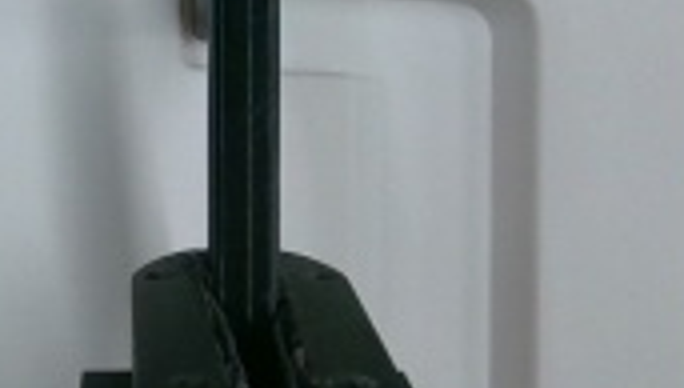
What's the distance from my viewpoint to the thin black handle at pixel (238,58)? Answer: approx. 4 inches
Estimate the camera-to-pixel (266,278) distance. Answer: approx. 4 inches
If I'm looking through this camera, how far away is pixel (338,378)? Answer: approx. 3 inches
